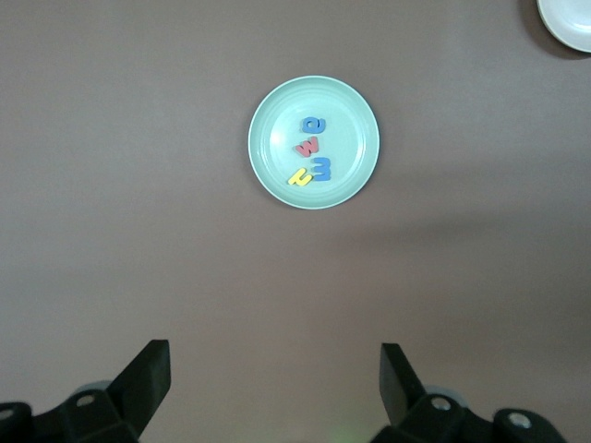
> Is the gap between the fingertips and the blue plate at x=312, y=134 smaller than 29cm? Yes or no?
No
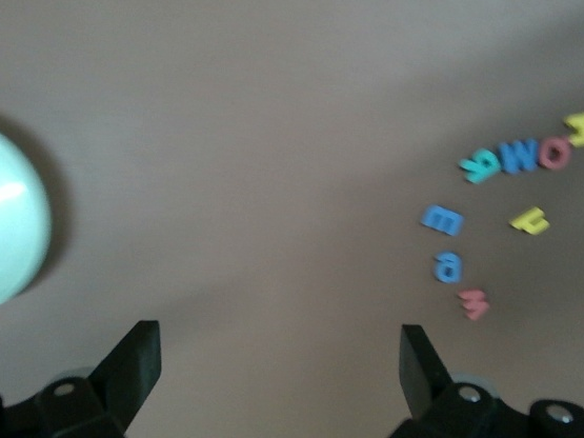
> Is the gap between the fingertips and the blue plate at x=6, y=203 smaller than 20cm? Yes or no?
No
